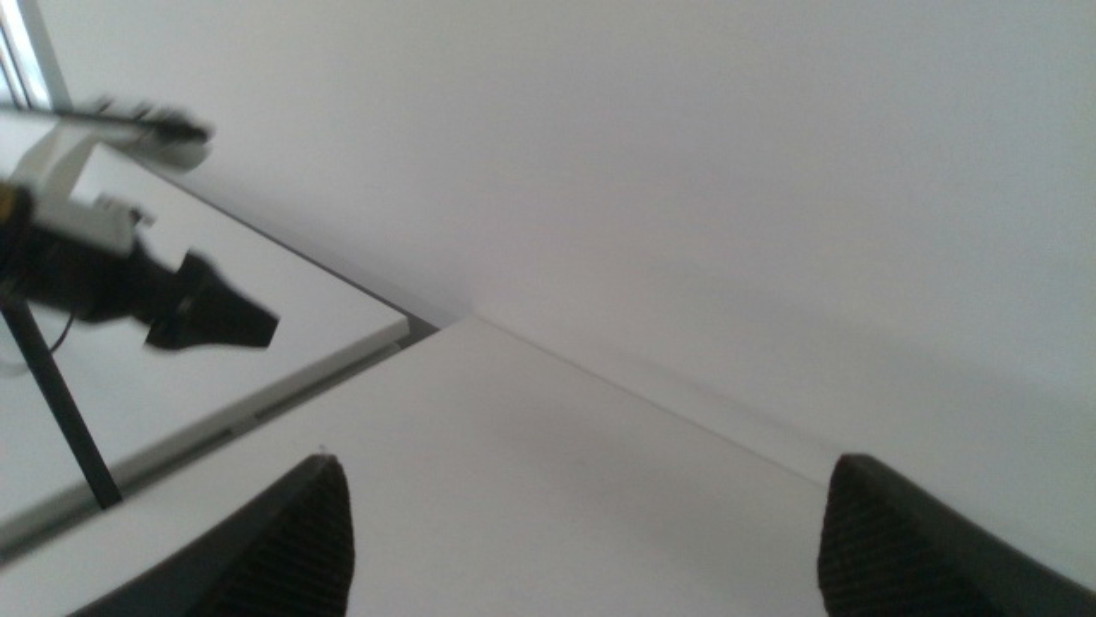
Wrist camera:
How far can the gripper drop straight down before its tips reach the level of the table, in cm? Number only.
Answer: 40.8
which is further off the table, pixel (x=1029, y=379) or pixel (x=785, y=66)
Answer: pixel (x=785, y=66)
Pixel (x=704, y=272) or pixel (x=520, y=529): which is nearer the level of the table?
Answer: pixel (x=520, y=529)
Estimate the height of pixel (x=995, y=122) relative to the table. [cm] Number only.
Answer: 34.6
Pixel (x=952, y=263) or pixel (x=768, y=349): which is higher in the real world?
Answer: pixel (x=952, y=263)
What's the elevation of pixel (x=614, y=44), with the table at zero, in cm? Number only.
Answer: 35.4
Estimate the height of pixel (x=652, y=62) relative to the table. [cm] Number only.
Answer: 34.6
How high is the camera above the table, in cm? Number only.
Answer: 49.7
